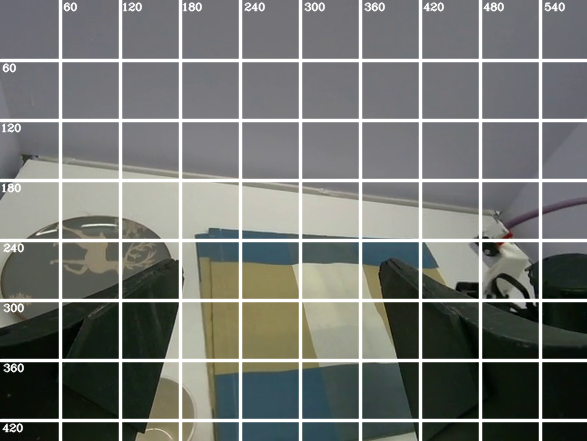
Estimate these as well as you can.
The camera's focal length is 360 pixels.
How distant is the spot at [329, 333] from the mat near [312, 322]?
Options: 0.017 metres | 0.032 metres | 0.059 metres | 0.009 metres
0.032 metres
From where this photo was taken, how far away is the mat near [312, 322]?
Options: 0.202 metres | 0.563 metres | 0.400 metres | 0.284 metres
0.563 metres
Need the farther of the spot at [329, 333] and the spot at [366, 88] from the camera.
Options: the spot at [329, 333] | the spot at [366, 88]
the spot at [366, 88]
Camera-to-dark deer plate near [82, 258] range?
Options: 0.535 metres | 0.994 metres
0.535 metres
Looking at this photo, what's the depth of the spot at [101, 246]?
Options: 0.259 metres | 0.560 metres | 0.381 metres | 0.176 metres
0.560 metres
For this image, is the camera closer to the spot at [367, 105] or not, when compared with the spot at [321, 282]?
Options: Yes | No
No
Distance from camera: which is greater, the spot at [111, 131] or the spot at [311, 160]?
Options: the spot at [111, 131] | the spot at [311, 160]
the spot at [311, 160]
